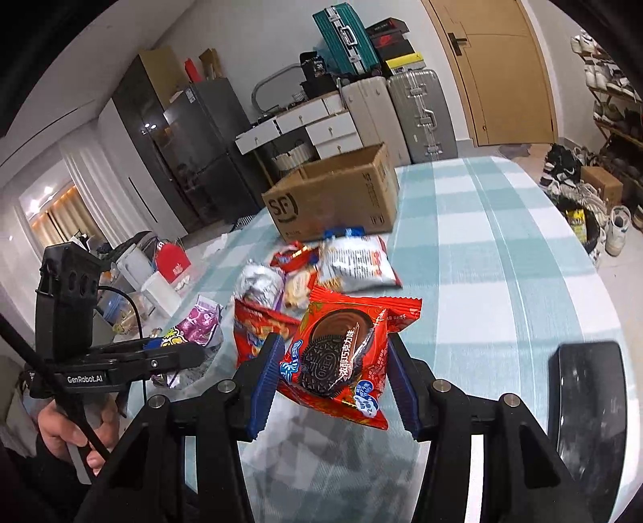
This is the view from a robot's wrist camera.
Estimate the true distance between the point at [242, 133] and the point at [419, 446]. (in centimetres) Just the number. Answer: 239.0
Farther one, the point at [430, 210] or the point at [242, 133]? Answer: point at [242, 133]
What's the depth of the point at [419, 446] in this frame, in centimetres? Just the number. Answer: 14.1
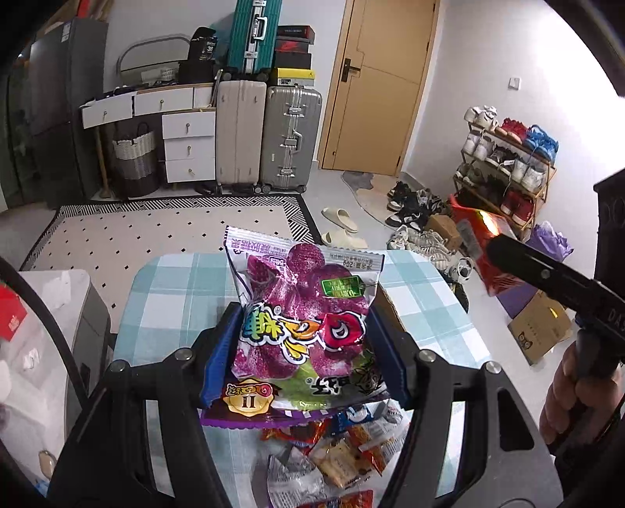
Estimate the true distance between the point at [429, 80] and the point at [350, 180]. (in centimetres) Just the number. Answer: 169.7
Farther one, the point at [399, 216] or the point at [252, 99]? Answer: point at [399, 216]
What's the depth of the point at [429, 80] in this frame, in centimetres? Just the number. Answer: 211.3
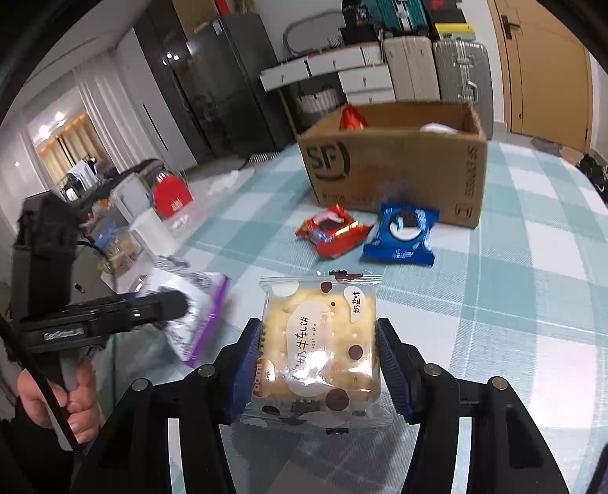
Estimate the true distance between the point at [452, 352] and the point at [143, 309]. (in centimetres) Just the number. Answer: 22.7
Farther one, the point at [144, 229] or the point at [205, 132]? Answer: point at [205, 132]
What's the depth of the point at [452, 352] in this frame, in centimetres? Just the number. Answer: 14.0
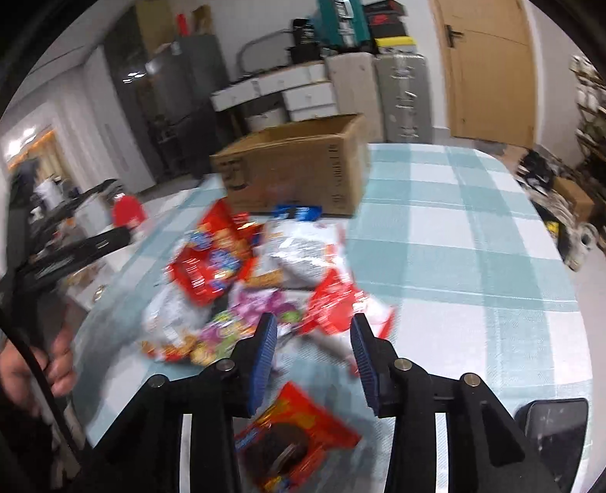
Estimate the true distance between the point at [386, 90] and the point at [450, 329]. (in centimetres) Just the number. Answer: 176.8
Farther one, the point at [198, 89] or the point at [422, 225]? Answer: point at [198, 89]
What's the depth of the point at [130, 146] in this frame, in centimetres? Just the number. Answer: 242.3
